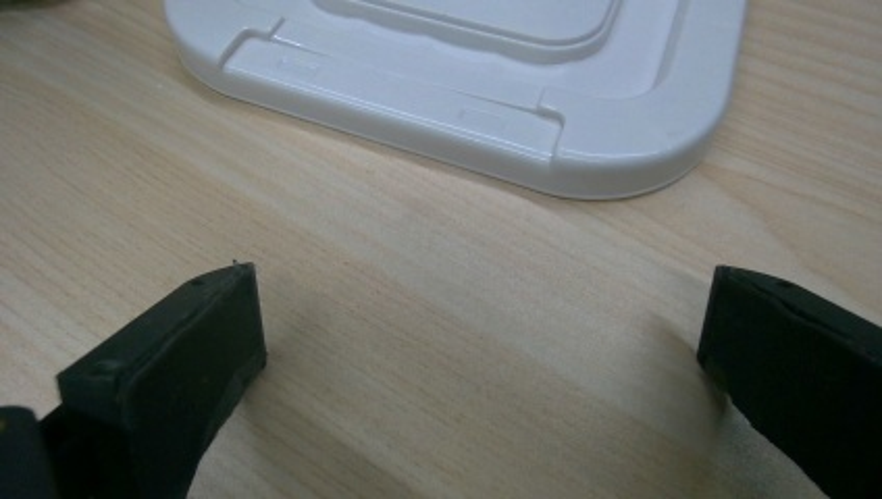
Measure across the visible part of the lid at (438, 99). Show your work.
Physical span ≈ 12.9 cm
Edges: (244, 99), (727, 99)
Span in pixels = 727 − 244 = 483 px
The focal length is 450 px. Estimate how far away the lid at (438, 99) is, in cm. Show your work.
Distance = focal length × physical span ÷ span in pixels = 450 × 12.9 ÷ 483 = 12.0 cm
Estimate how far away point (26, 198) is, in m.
0.116
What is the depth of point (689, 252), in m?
0.108
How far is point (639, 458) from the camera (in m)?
0.087
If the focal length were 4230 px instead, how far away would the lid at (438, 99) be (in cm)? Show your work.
Distance = focal length × physical span ÷ span in pixels = 4230 × 12.9 ÷ 483 = 113.0 cm
